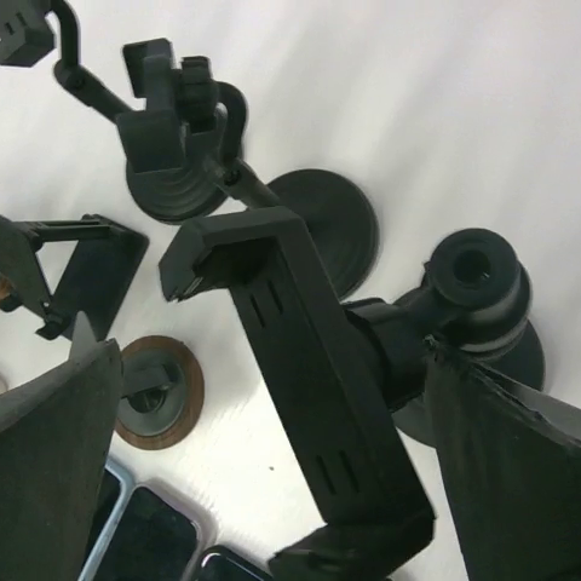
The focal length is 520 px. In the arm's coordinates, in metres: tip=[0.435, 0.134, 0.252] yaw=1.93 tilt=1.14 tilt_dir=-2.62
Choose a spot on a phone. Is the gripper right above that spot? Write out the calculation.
Phone: at (160, 539)
Spot straight below the gripper: (383, 387)
Offset right in the picture ≈ -0.174 m
Offset up in the picture ≈ -0.114 m
Picture right, in the arm's axes = (cos(yaw), sin(yaw)) = (cos(1.93), sin(1.93)) = (-0.352, 0.936)
Picture up, in the arm's axes = (-sin(yaw), cos(yaw)) = (-0.936, -0.352)
Move = offset right × picture right + offset up × picture up = -0.174 × (-0.352, 0.936) + (-0.114) × (-0.936, -0.352) = (0.168, -0.123) m
Goal = tip + move = (0.435, 0.134) + (0.168, -0.123) = (0.603, 0.011) m
Distance to move = √(0.168² + (-0.123)²) = 0.208 m
Lined up (within 0.02 m)? 0.208 ≥ 0.02, so no
